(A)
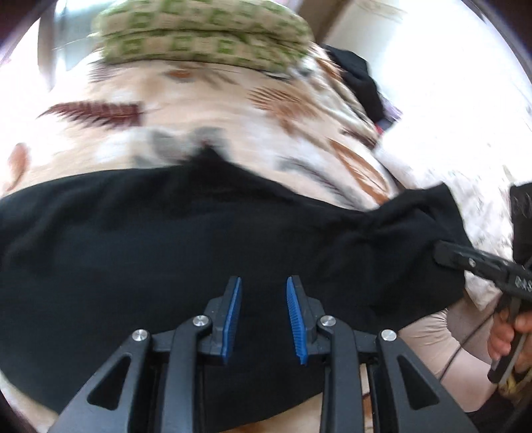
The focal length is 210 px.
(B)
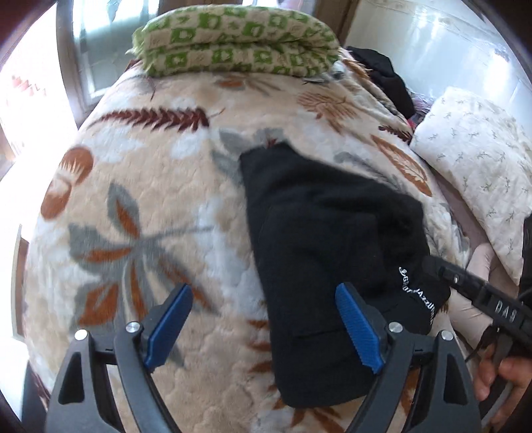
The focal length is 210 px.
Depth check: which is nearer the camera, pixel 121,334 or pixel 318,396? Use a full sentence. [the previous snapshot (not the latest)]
Of the two, pixel 121,334 and pixel 318,396, the one nearest the camera is pixel 121,334.
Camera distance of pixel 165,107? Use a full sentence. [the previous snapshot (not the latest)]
As far as I can tell, pixel 165,107 is 20.8 cm from the camera.
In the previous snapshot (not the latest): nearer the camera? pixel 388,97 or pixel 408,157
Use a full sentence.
Between pixel 388,97 and pixel 408,157, the one closer to the camera is pixel 408,157.
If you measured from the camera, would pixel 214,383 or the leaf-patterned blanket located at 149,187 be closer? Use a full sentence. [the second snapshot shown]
Of the leaf-patterned blanket located at 149,187 and pixel 214,383, the one nearer the lens is pixel 214,383.
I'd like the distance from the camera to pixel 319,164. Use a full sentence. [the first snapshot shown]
The depth of pixel 319,164 is 26.9 cm.
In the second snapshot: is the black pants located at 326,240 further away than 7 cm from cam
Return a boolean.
True
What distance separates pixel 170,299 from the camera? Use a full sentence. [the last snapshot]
Pixel 170,299 lies at roughly 9.0 cm from the camera.
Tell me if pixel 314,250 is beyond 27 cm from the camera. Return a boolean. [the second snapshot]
False
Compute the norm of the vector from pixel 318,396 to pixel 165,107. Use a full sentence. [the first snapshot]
Pixel 165,107 lies at a distance from pixel 318,396 of about 35.9 cm.
